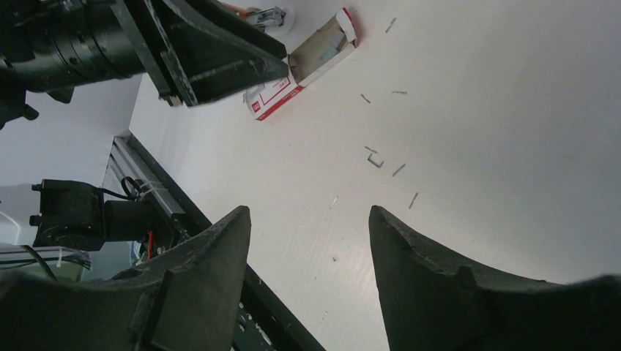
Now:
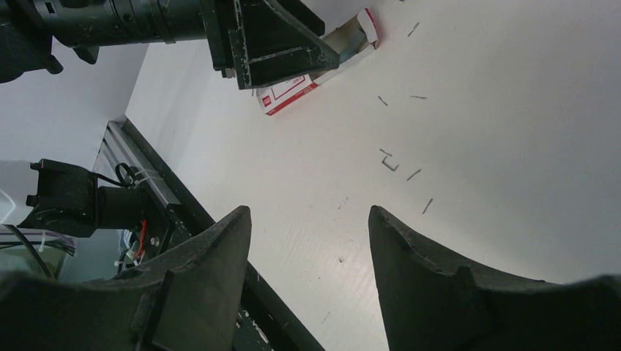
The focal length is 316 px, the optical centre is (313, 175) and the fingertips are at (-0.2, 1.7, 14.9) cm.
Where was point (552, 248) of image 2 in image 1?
[536, 234]
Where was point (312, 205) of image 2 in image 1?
[304, 206]
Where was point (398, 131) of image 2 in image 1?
[382, 127]
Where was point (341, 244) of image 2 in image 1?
[334, 243]
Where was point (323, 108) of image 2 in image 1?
[309, 110]
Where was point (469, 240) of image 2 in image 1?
[456, 231]
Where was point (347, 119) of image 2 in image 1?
[333, 119]
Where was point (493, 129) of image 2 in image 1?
[474, 120]
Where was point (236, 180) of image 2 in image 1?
[233, 186]
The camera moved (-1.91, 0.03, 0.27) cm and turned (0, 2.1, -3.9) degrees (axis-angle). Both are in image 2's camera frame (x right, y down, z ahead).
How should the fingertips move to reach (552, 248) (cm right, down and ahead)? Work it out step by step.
Same point in image 1: (536, 234)
Lens distortion: small
Without the rotation = (536, 234) rotated by (0, -2.1, 3.9) degrees = (515, 247)
Disparity in x = 515 - 552 = -37 px
Pixels from centre = 515 - 313 = 202 px
Depth = (focal length * move right - pixels from centre * move ahead) / disparity = (316 * (-1.91) - 202 * 0.27) / (-37) = (-603.56 - 54.54) / (-37) = -658.1 / (-37) = 17.8 cm
Right of the camera: about 13.7 cm
Down from the camera: about 4.1 cm
Offset = (right, down, depth) - fingertips = (13.7, 4.1, 17.8) - (-0.2, 1.7, 14.9) = (13.9, 2.4, 2.9) cm
If I closed now, would that point be between the fingertips? no
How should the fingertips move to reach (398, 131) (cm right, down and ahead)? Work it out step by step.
Same point in image 1: (382, 127)
Lens distortion: small
Without the rotation = (382, 127) rotated by (0, -2.1, 3.9) degrees = (373, 132)
Disparity in x = 373 - 398 = -25 px
Pixels from centre = 373 - 313 = 60 px
Depth = (focal length * move right - pixels from centre * move ahead) / disparity = (316 * (-1.91) - 60 * 0.27) / (-25) = (-603.56 - 16.2) / (-25) = -619.76 / (-25) = 24.8 cm
Right of the camera = (x - centre x) * depth / focal length = (398 - 313) * 24.8 / 316 = 6.7 cm
Down from the camera = (y - centre y) * depth / focal length = (131 - 175) * 24.8 / 316 = -3.5 cm
Offset = (right, down, depth) - fingertips = (6.7, -3.5, 24.8) - (-0.2, 1.7, 14.9) = (6.9, -5.2, 9.9) cm
If I closed now, would that point be between the fingertips? no
